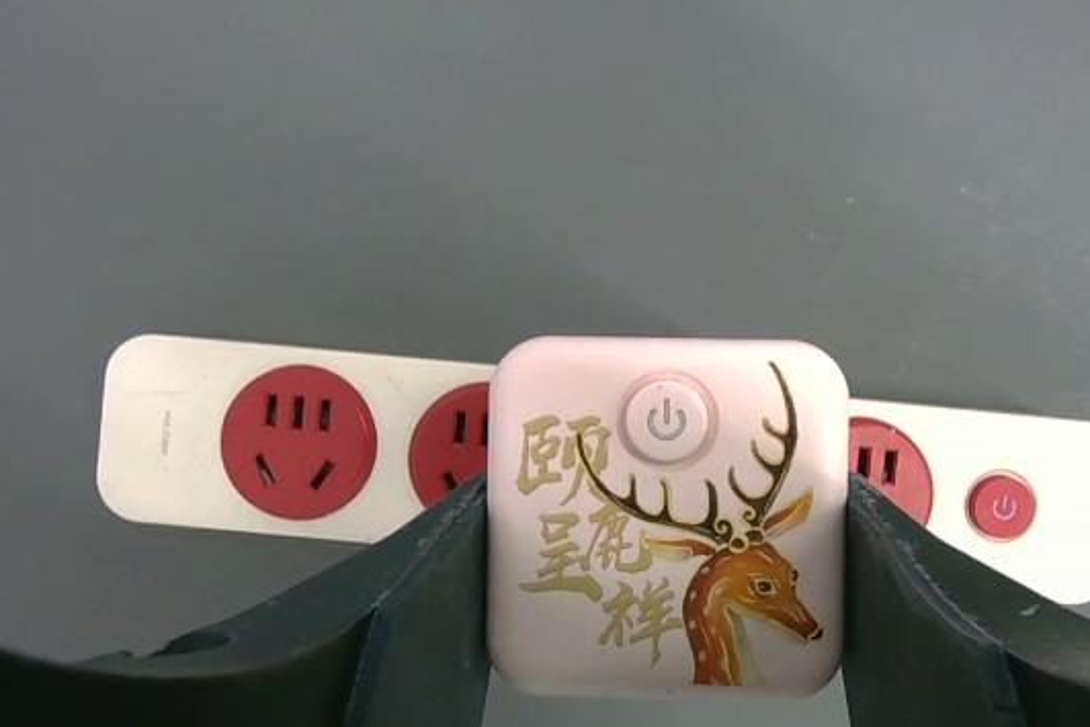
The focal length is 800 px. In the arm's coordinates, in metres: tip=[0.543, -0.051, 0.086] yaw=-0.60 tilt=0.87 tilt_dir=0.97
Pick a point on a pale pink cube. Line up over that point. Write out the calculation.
Pale pink cube: at (671, 607)
Spot straight below the gripper: (664, 495)
Gap right in the picture ≈ 0.001 m
Gap up in the picture ≈ -0.012 m
Picture right, in the arm's axes = (cos(yaw), sin(yaw)) = (cos(-0.60), sin(-0.60)) = (0.825, -0.565)
Picture up, in the arm's axes = (-sin(yaw), cos(yaw)) = (0.565, 0.825)
Move = gap right × picture right + gap up × picture up = 0.001 × (0.825, -0.565) + (-0.012) × (0.565, 0.825) = (-0.006, -0.010) m
New position = tip + move = (0.543, -0.051) + (-0.006, -0.010) = (0.537, -0.061) m
Length of the move = √((-0.006)² + (-0.010)²) = 0.012 m
Lined up before the move (within 0.02 m)? 0.012 < 0.02, so yes
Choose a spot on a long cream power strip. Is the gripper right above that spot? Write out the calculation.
Long cream power strip: at (220, 443)
Spot straight below the gripper: (664, 495)
Gap right in the picture ≈ -0.108 m
Gap up in the picture ≈ 0.009 m
Picture right, in the arm's axes = (cos(yaw), sin(yaw)) = (cos(-0.60), sin(-0.60)) = (0.825, -0.565)
Picture up, in the arm's axes = (-sin(yaw), cos(yaw)) = (0.565, 0.825)
Move = gap right × picture right + gap up × picture up = -0.108 × (0.825, -0.565) + 0.009 × (0.565, 0.825) = (-0.084, 0.068) m
New position = tip + move = (0.543, -0.051) + (-0.084, 0.068) = (0.459, 0.017) m
Length of the move = √((-0.084)² + 0.068²) = 0.108 m
Lined up (within 0.02 m)? 0.108 ≥ 0.02, so no
